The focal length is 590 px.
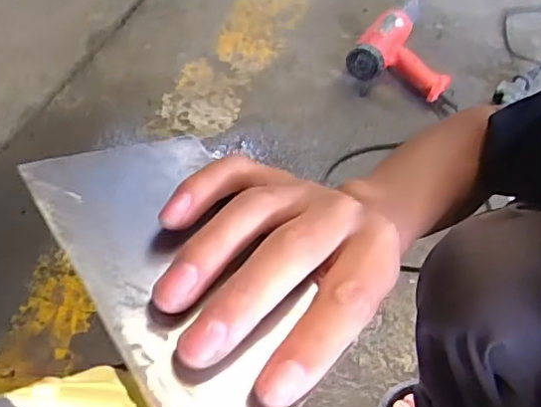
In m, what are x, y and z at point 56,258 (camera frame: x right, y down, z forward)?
(-0.312, 0.080, 0.871)

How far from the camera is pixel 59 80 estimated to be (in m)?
1.164

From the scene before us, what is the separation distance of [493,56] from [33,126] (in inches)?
35.73

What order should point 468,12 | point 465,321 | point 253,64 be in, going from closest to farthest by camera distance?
point 465,321, point 253,64, point 468,12

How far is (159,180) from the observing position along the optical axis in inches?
9.21

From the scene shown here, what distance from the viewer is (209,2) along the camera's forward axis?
1334mm

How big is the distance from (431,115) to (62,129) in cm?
66.8

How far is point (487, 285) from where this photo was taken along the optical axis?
0.325 m

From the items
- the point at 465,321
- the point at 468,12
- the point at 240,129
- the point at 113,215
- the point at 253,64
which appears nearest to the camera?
the point at 113,215

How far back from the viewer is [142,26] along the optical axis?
126.8cm

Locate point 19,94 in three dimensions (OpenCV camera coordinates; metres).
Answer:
(-0.472, -0.206, 1.120)

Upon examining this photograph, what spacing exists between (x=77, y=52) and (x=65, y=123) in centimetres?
24.2

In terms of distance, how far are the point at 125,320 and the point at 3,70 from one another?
3.708 feet

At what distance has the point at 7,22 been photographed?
1245 millimetres

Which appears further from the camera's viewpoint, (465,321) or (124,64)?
(124,64)

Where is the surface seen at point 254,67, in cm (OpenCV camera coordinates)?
(-3.3, -27.2, 118.6)

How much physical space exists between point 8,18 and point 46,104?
269 millimetres

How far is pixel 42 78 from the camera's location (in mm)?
1162

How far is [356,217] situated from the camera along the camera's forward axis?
0.230 m

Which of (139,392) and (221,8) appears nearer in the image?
(139,392)

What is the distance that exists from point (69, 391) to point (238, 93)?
1.007 metres

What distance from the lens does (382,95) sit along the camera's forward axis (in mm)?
1135
